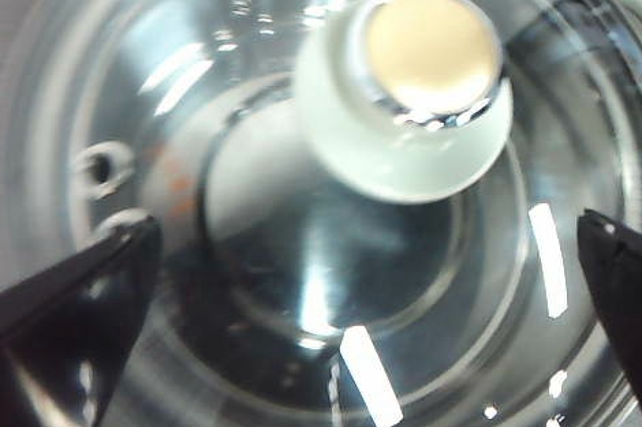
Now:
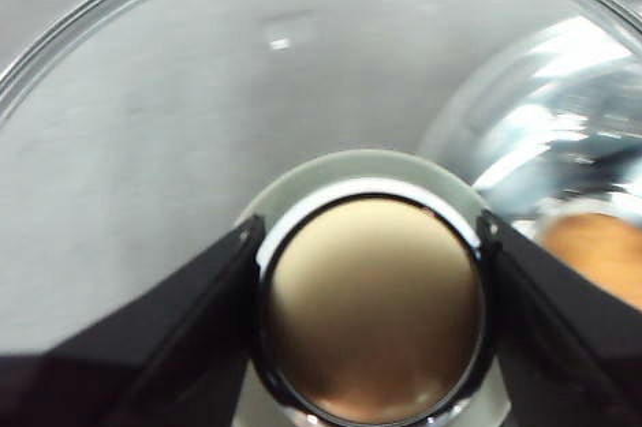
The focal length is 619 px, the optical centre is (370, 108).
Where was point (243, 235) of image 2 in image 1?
on the gripper
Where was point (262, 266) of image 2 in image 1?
moved
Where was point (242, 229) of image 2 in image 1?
on the gripper
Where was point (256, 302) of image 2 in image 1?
on the gripper
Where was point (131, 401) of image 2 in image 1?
on the gripper
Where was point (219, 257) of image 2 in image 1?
on the gripper
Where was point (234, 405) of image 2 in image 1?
on the gripper
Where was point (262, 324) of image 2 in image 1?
on the gripper
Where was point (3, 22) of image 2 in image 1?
out of view
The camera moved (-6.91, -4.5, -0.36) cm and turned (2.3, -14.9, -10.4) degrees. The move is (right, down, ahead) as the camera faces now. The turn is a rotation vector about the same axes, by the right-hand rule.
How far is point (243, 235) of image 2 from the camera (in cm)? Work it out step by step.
Match in image 1: it moves with the camera, so can't triangulate
Depth by eye ~ 11.7 cm
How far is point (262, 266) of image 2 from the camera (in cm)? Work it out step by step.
Match in image 1: it moved, so can't triangulate
Depth by eye ~ 11.1 cm
